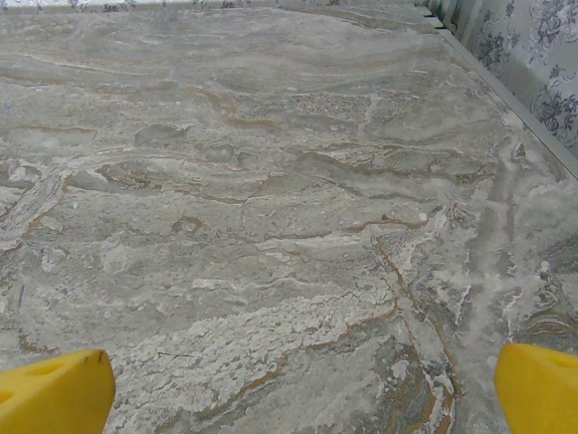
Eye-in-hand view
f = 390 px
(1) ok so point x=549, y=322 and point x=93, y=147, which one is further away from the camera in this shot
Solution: Point x=93, y=147.
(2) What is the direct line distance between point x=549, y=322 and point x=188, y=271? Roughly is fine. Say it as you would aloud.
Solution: One hundred sixty-six millimetres.
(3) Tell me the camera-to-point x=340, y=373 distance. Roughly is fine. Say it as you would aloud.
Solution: One hundred fifty-two millimetres.
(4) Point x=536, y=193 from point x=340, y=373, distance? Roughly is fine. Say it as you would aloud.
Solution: One hundred sixty-three millimetres.
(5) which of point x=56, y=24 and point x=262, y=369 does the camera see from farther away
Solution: Point x=56, y=24.
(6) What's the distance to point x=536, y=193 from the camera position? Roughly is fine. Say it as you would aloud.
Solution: Two hundred twenty-three millimetres.
